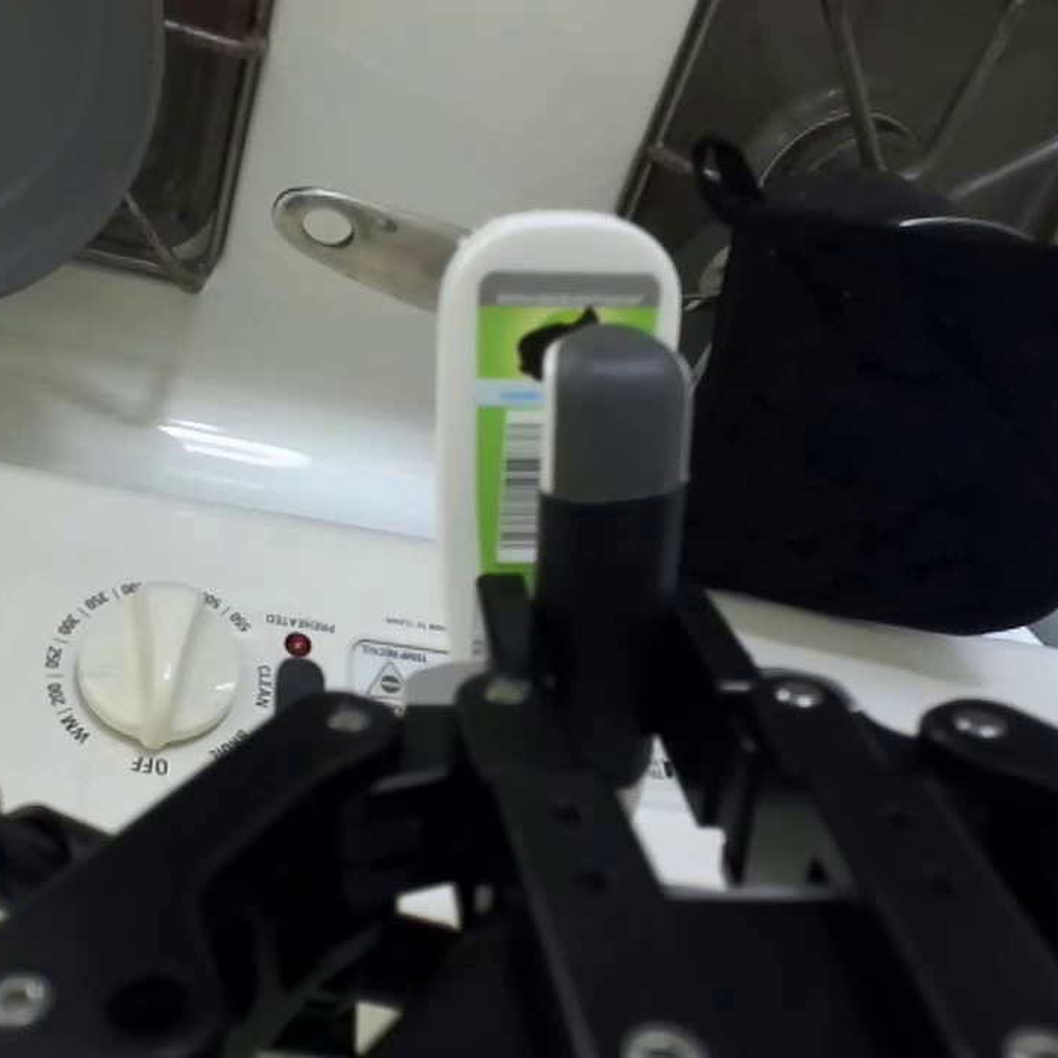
Could you tell me how far apart the dial located at 156,666 and the green label located at 535,303 really are? No need to be exact.
About 19 cm

Measure the width of the dial located at 156,666 from the image. No need to be exact.
About 5 cm

Looking at this photo, what's the depth of the handle located at 391,254? No need to be exact.
About 33 cm

